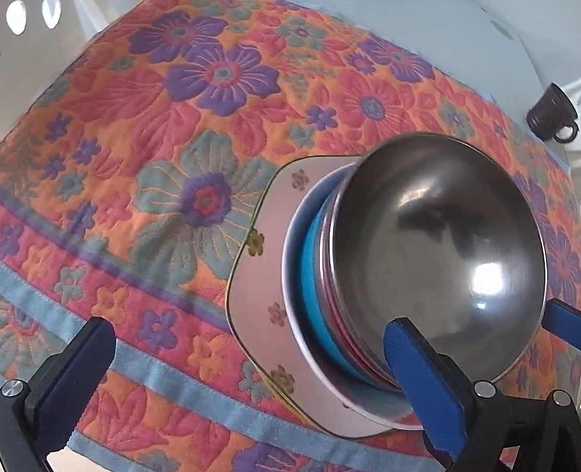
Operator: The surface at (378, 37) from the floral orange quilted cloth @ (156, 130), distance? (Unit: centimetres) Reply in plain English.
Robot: Estimated: 31.3 cm.
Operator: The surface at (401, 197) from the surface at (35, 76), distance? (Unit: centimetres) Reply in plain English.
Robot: Estimated: 41.9 cm.
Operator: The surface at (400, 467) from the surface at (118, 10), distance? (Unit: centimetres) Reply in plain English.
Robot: Estimated: 66.2 cm.
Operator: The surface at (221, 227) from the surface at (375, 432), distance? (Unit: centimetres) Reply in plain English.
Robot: Estimated: 16.1 cm.
